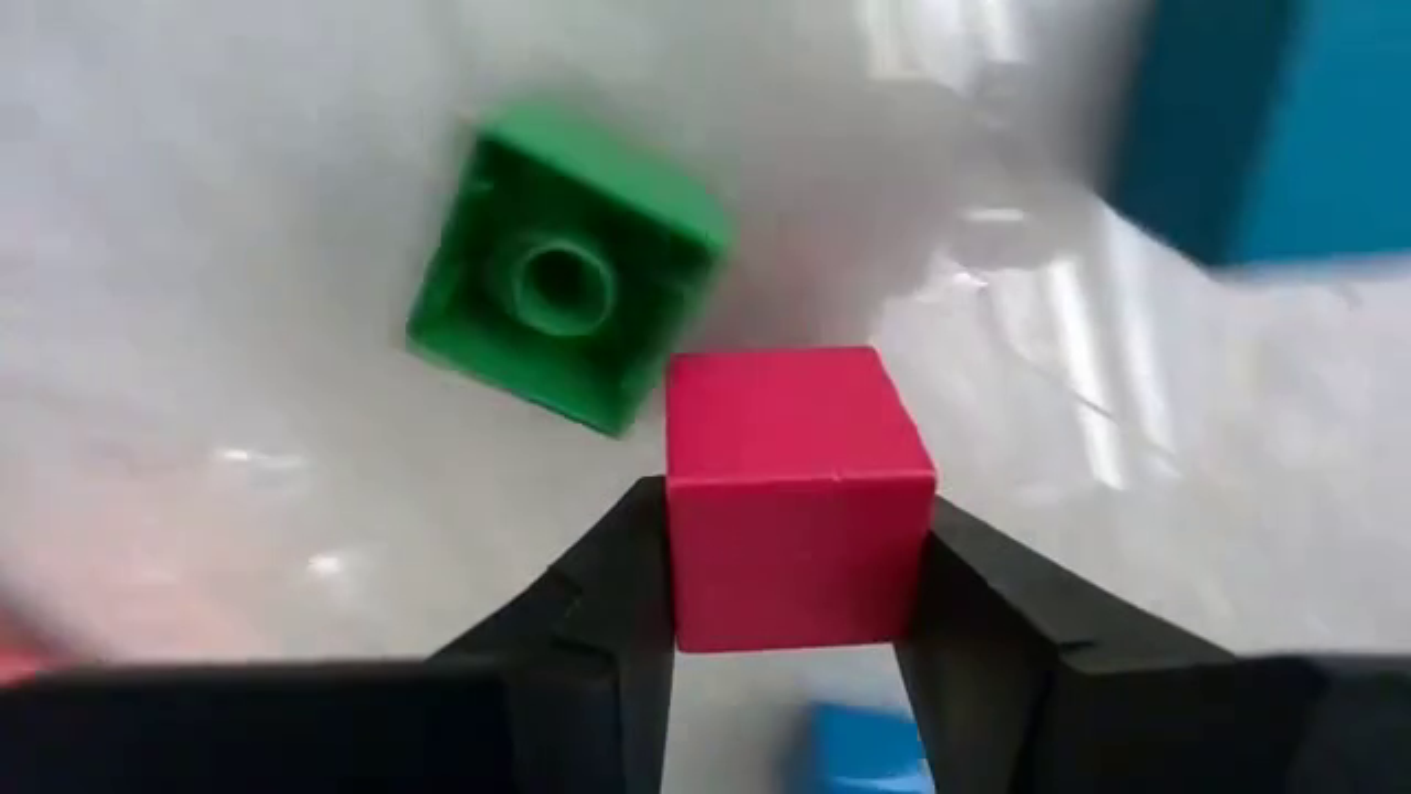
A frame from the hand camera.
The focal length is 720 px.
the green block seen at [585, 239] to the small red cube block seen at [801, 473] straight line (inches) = 1.5
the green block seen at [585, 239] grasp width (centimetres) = 3.1
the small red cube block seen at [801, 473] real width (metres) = 0.030
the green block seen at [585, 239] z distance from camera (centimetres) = 8.7
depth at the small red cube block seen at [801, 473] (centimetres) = 8.0
